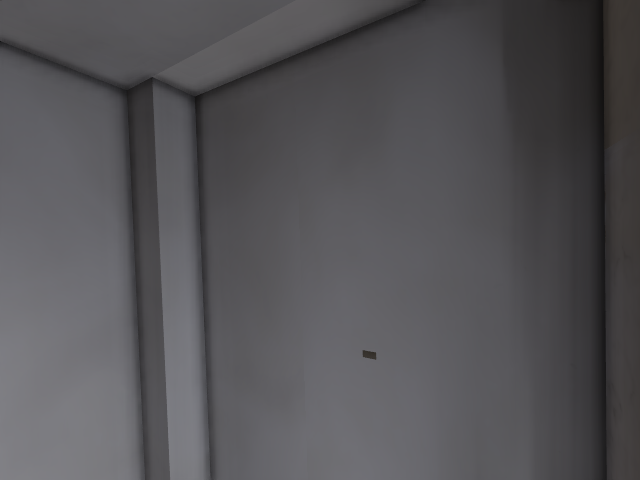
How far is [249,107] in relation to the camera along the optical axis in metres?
0.58

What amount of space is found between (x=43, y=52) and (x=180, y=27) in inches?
10.68

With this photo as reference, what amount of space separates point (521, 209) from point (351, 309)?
11.34 inches

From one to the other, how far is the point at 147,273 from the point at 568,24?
80.2 centimetres

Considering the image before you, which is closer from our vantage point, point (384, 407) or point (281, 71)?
point (384, 407)

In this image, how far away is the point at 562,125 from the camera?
339mm

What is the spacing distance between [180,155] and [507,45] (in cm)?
62.3

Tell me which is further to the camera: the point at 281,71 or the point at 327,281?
the point at 281,71

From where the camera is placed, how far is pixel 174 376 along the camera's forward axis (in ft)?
2.01

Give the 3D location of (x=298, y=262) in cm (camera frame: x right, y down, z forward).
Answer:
(-4.1, 4.3, 53.7)

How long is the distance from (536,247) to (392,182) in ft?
0.68

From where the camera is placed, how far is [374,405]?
47.1cm

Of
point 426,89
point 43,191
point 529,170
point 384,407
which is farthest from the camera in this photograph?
point 43,191

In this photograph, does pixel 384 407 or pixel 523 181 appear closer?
pixel 523 181

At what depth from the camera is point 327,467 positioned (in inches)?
20.53

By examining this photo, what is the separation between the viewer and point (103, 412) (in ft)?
1.91

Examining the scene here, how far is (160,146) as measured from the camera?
0.59 meters

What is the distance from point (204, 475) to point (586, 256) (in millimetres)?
877

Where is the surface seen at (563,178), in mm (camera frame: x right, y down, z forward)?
(295, -75, 340)

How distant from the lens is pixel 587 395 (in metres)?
0.34

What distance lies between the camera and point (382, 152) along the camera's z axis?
1.473 ft

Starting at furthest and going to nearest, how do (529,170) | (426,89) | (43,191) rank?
(43,191)
(426,89)
(529,170)

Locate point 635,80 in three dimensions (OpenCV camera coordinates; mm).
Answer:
(287, -145, 255)
